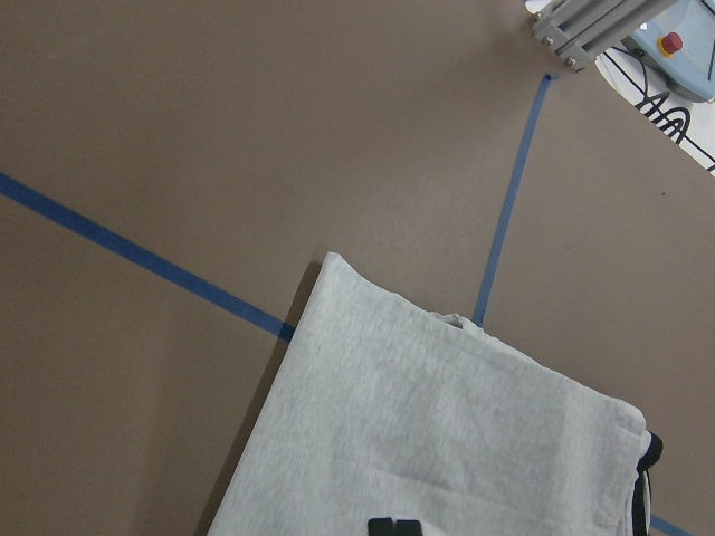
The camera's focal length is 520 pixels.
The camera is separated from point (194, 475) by 286 mm.
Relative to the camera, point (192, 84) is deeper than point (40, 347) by 72 mm.
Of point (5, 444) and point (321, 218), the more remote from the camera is point (321, 218).
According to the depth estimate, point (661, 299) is 510 mm from the camera.
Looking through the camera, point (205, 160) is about 331 mm away.
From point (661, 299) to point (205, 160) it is 446 mm.
